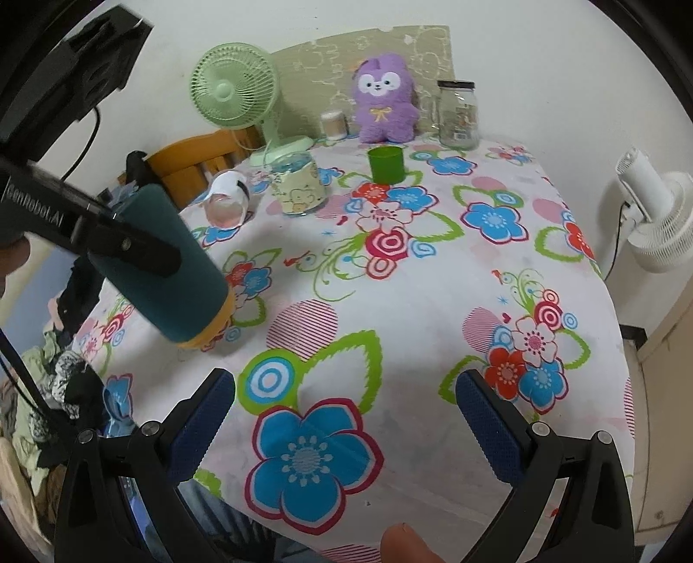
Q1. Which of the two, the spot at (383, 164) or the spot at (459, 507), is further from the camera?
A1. spot at (383, 164)

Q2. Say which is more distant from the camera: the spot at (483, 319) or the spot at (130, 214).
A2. spot at (483, 319)

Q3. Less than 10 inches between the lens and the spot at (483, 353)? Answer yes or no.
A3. yes

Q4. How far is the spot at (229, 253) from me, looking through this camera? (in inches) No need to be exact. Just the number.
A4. 12

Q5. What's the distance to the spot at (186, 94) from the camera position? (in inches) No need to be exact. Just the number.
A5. 23

